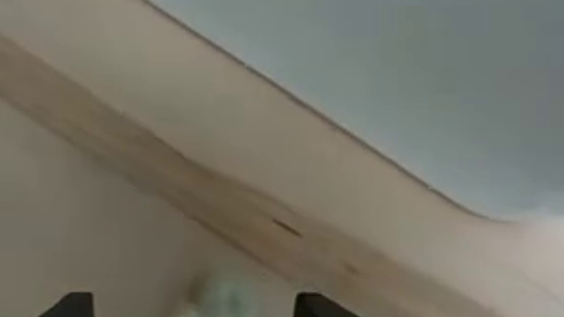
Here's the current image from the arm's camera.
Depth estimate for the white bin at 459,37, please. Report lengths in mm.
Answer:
97mm.
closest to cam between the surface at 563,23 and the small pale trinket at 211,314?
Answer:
The surface at 563,23.
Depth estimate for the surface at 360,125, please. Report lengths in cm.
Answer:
13.8cm.
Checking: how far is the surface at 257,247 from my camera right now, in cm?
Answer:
13.3cm.
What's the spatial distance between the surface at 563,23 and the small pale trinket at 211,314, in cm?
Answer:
7.9cm.
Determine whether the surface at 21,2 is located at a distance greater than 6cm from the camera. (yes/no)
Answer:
Yes.
